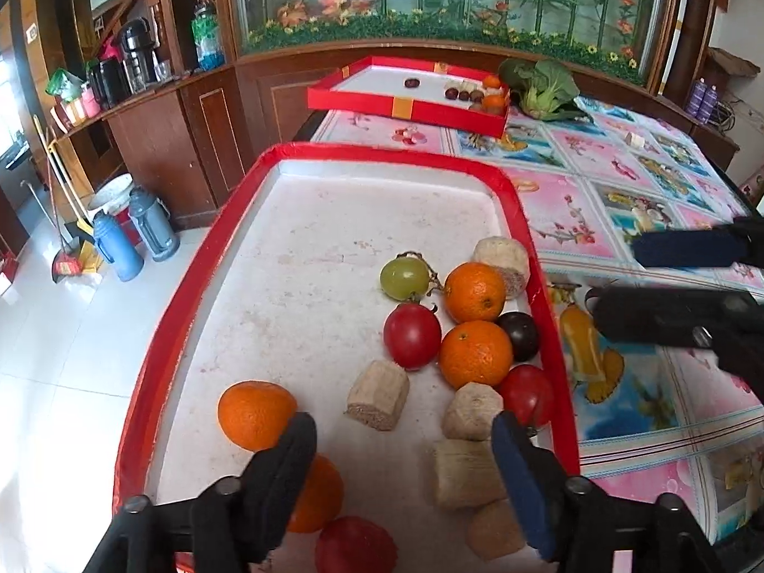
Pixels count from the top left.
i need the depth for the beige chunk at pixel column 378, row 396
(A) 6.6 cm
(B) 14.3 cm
B

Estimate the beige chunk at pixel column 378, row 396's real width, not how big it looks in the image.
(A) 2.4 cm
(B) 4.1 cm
A

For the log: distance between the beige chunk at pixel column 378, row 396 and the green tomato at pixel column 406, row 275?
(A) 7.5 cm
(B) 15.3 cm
A

